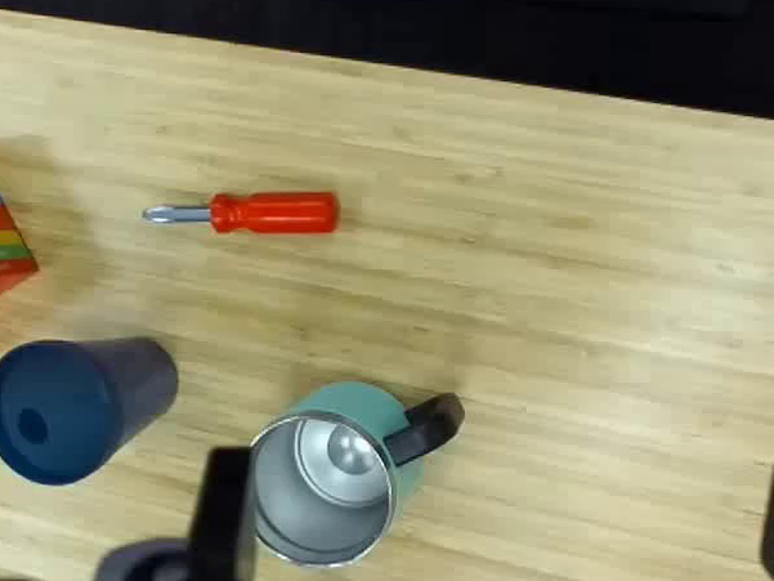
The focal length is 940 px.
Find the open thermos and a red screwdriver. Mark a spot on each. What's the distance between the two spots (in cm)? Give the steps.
Open thermos: pixel (341, 478), depth ≈ 58.7 cm
Red screwdriver: pixel (277, 214), depth ≈ 59.7 cm
Offset across the image ≈ 17.1 cm
Depth offset = 59.7 - 58.7 = 1.0 cm
Distance = √(offset across the image² + depth offset²) = √(17.1² + 1.0²) = 17.1 cm
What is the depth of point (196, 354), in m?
0.650
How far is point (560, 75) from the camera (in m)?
1.339
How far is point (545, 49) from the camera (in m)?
1.340
